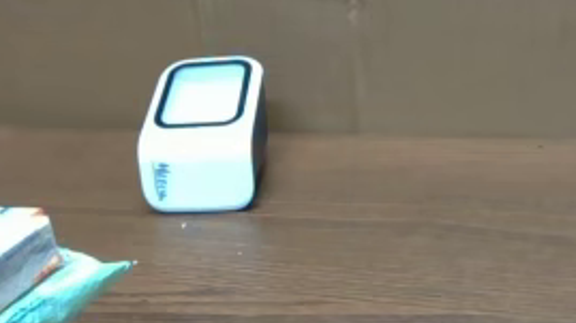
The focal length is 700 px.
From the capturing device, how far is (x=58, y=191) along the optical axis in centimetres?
60.8

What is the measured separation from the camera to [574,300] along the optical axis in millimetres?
397

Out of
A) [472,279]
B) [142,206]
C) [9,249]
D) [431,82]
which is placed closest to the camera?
[9,249]

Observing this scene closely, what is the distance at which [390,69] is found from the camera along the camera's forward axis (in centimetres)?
62.1

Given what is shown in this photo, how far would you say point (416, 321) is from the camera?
1.300ft

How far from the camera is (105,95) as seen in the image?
73.5 centimetres

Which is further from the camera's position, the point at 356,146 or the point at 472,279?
the point at 356,146

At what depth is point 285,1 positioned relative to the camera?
2.051 feet

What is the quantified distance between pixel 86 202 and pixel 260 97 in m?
0.17

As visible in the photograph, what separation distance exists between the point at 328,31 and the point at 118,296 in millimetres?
305

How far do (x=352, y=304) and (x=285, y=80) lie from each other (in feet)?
0.96

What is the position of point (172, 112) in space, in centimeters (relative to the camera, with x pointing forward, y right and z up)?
(55.2, -9.1, 3.9)

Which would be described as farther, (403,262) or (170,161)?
(170,161)

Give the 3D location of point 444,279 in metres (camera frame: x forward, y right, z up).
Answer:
(0.430, 0.097, -0.073)

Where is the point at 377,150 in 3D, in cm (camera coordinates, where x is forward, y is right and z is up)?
(61.6, 8.0, 0.9)

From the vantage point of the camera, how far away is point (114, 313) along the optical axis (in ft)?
1.43

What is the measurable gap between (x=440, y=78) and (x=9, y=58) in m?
0.46

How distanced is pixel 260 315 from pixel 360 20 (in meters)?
0.30

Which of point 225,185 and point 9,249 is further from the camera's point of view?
point 225,185

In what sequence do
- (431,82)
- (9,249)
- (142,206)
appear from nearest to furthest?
(9,249), (142,206), (431,82)

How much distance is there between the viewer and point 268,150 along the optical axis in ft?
2.11

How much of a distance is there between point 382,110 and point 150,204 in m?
0.23

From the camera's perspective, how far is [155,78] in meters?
0.70
